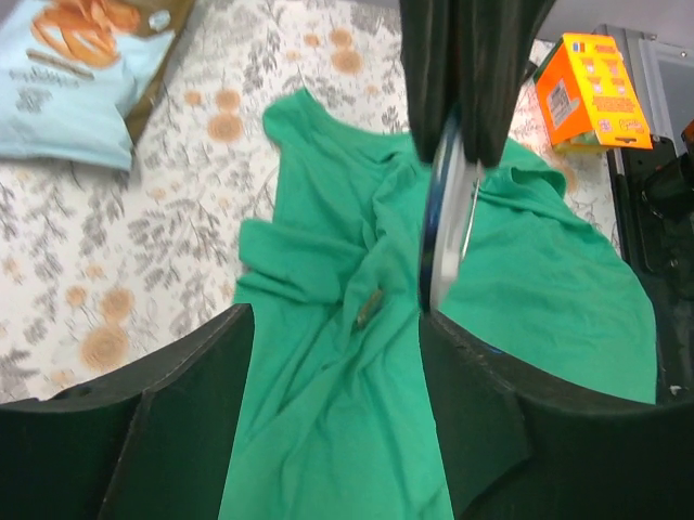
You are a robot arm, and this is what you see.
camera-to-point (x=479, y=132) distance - 67 millimeters
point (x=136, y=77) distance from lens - 456 millimeters
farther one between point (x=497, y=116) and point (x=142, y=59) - Point (x=142, y=59)
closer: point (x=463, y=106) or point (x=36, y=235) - Point (x=463, y=106)
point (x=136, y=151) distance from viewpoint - 454 millimeters
